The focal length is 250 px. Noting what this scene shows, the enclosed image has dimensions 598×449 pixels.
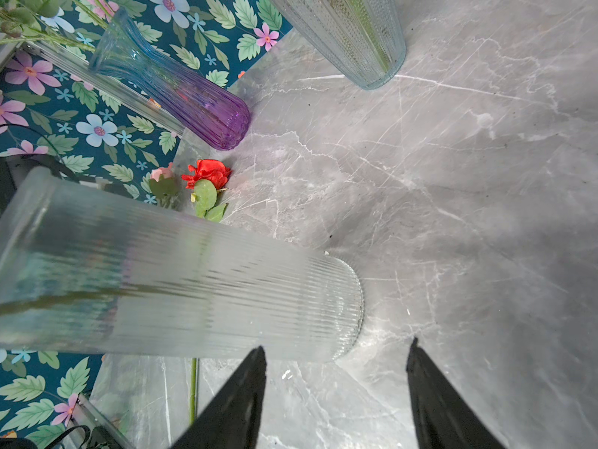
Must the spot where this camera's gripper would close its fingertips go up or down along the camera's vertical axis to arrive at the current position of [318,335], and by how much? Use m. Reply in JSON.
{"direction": "down", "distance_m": 0.026}

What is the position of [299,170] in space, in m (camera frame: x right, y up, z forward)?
(0.004, 0.068, 0.340)

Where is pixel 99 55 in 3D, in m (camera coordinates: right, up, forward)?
(-0.268, 0.216, 0.379)

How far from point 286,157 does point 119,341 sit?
29.2cm

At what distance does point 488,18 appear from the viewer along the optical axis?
0.667ft

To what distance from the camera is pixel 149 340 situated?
0.131 m

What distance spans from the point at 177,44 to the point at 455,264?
0.775m

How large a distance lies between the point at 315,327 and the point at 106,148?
0.871 metres

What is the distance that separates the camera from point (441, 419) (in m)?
0.062

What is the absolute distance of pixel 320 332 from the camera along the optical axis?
182 millimetres

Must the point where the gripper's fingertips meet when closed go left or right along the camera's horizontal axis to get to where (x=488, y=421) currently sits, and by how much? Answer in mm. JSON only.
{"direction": "right", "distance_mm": 93}

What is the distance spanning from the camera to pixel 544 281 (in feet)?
0.420

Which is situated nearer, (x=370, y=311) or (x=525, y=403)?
(x=525, y=403)

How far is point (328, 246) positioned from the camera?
259 mm

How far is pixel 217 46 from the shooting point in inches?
25.03

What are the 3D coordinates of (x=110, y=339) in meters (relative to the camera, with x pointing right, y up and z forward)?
(-0.080, -0.046, 0.123)

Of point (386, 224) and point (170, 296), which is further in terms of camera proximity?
point (386, 224)

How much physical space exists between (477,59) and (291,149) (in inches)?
9.52

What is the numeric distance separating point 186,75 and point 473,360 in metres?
0.526

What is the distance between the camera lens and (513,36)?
182mm

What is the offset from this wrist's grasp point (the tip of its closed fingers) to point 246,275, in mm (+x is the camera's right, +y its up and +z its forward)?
(-41, 20, 58)

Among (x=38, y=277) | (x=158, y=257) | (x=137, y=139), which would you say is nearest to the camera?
(x=38, y=277)

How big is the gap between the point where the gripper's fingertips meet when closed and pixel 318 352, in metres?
0.103

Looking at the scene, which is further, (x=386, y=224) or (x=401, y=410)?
(x=386, y=224)

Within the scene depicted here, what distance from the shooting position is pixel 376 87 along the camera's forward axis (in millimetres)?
280

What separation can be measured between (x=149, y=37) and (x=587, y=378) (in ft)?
2.929

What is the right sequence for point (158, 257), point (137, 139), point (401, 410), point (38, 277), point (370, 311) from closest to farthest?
point (38, 277) → point (158, 257) → point (401, 410) → point (370, 311) → point (137, 139)
